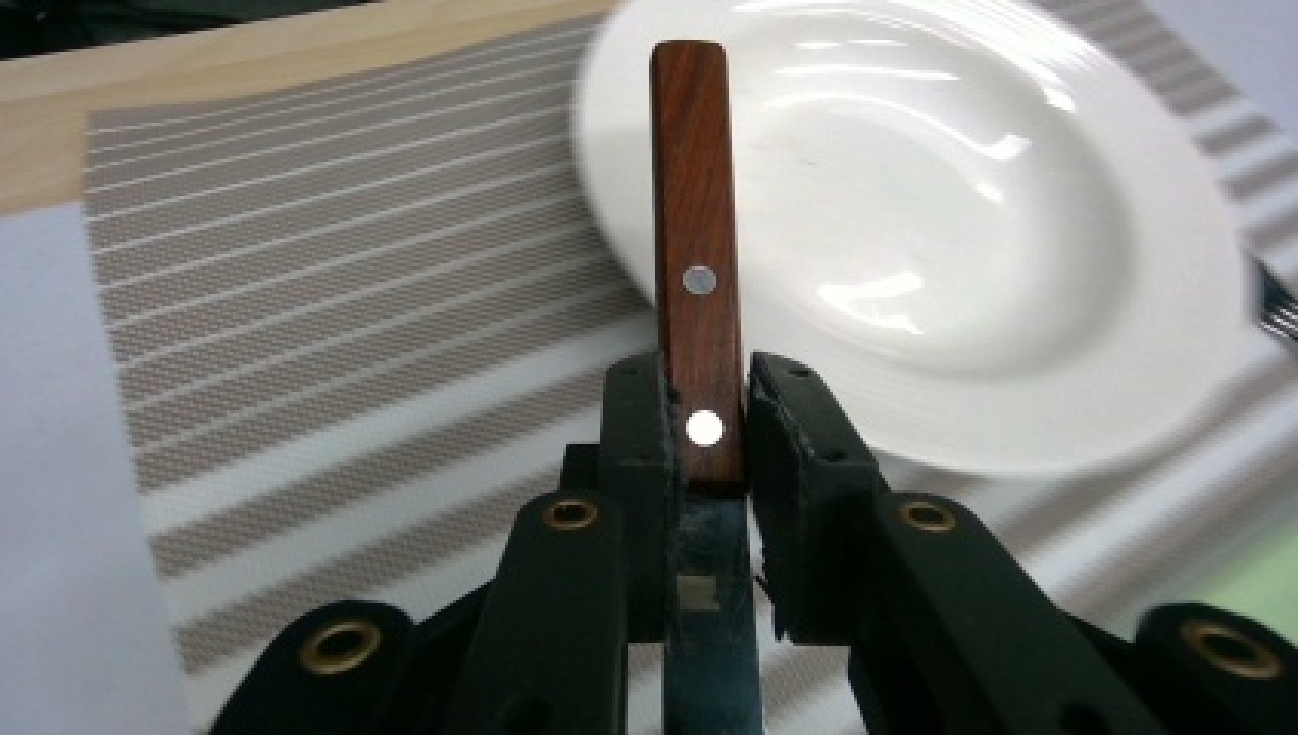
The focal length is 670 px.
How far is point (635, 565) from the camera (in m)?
0.076
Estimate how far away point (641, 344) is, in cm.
19.8
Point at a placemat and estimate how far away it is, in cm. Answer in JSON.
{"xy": [375, 310], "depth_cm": 18.9}
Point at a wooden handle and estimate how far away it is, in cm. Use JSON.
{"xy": [687, 68], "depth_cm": 12.1}
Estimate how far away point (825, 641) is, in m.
0.078
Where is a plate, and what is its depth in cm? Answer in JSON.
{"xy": [993, 261], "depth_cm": 22.3}
